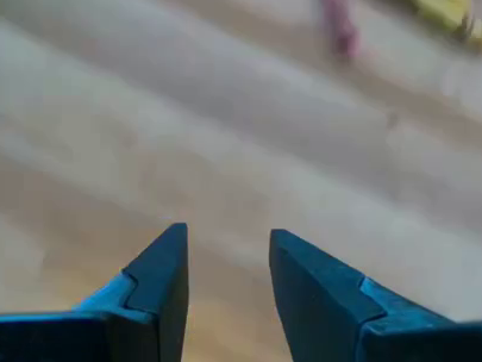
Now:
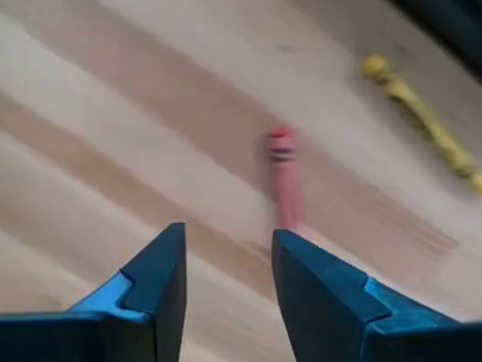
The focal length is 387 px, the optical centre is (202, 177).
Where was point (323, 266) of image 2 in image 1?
on the gripper
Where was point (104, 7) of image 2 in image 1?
out of view
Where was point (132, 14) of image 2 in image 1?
out of view
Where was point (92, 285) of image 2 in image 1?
[142, 101]
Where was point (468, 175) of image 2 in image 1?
out of view
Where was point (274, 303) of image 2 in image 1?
[326, 88]
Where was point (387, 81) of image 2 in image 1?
out of view
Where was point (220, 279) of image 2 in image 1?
[266, 70]
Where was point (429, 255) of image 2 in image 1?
[471, 4]
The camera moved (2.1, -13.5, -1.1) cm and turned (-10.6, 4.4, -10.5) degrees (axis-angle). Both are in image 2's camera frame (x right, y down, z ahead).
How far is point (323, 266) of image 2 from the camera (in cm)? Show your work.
Match in image 1: it moves with the camera, so can't triangulate
Estimated depth ~ 8.0 cm
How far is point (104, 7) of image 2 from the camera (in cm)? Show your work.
Match in image 1: out of view, so can't triangulate
Estimated depth ~ 15.7 cm
